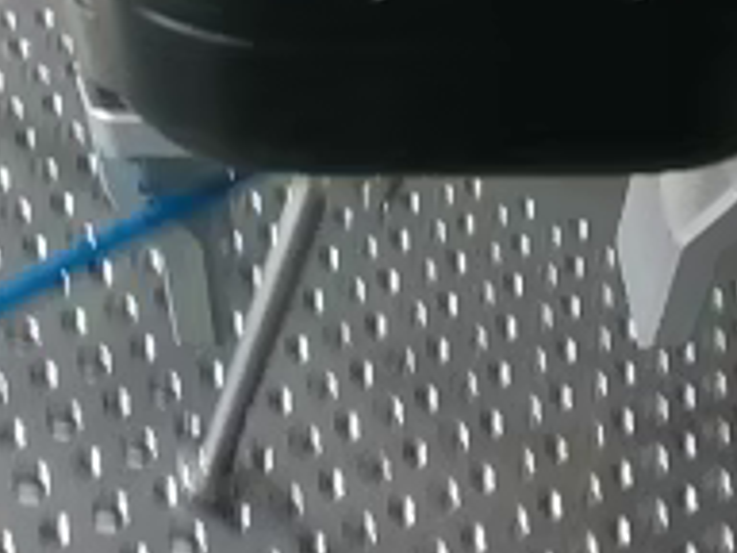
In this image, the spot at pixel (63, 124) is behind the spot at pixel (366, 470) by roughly 5.5 centimeters.
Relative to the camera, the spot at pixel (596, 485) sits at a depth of 33.1 centimeters.
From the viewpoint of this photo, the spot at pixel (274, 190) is 37.7 centimeters away.
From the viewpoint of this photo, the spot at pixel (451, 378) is 34.6 centimeters away.
